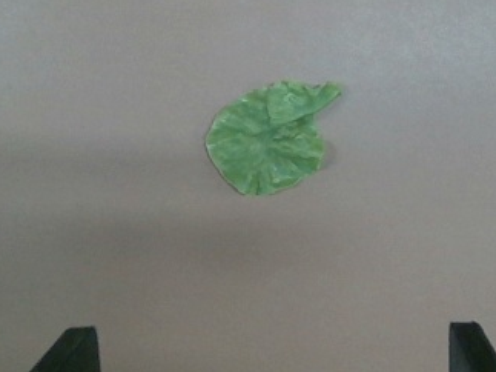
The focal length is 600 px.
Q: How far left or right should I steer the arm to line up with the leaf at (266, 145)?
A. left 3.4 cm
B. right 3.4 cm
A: A
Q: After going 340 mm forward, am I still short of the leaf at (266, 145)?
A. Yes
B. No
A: A
